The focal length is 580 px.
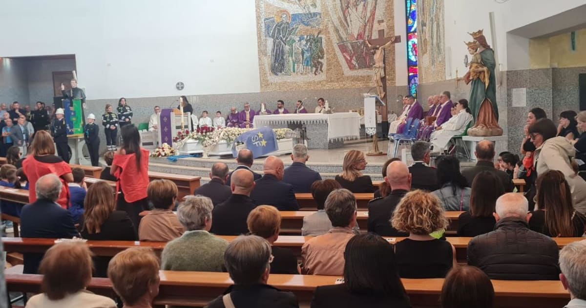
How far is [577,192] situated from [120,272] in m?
3.97

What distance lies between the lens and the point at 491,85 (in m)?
9.16

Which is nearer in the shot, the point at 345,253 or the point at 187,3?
the point at 345,253

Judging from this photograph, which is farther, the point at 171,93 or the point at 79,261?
the point at 171,93

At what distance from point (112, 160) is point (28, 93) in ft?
48.0

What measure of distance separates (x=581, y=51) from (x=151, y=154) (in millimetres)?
9546

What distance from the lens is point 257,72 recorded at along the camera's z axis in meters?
18.7

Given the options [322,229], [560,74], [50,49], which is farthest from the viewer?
[50,49]

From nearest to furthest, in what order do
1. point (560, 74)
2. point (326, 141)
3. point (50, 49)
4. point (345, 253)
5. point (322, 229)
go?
point (345, 253) → point (322, 229) → point (560, 74) → point (326, 141) → point (50, 49)

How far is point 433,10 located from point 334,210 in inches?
472

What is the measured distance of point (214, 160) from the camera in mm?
11859

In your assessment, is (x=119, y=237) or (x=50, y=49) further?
(x=50, y=49)

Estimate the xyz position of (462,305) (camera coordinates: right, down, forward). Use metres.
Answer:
(0.61, 0.55, 2.11)

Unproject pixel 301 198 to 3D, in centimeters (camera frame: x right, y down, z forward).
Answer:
(9, 46, 595)

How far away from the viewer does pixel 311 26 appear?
59.9ft

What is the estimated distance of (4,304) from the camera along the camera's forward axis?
0.78 m

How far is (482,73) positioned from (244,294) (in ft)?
25.1

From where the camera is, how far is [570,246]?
2260mm

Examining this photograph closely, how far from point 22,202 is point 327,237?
478 centimetres

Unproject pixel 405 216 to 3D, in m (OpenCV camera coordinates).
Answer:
(0.60, 0.33, 3.11)

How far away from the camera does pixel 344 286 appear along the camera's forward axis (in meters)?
2.44

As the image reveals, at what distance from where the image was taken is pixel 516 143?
9.57 m

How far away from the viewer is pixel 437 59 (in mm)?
14008
